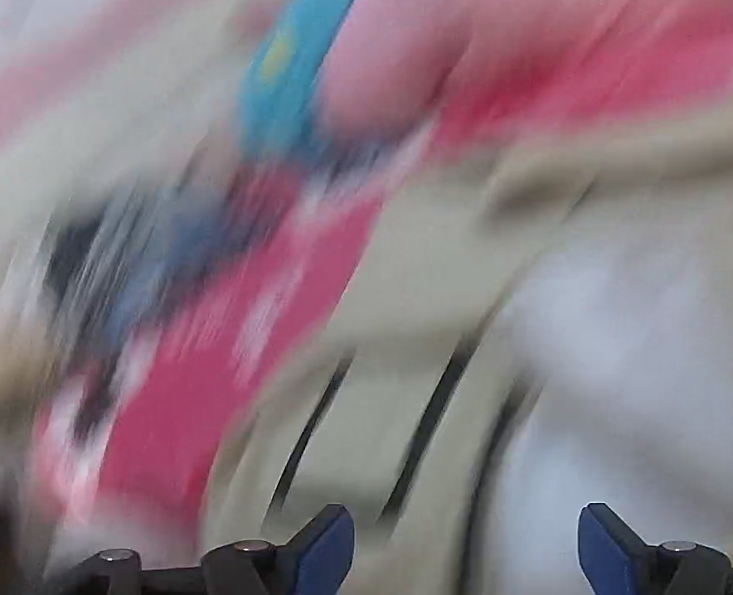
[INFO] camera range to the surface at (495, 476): 27.0cm.
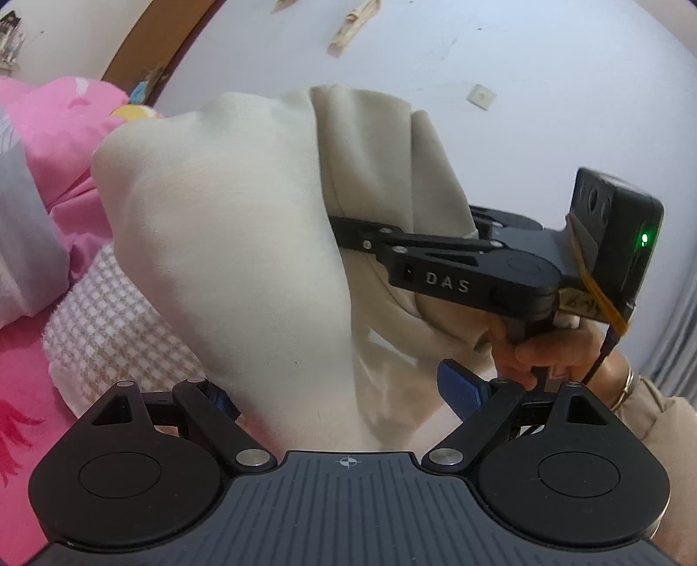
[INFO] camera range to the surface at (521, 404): 8.4cm.
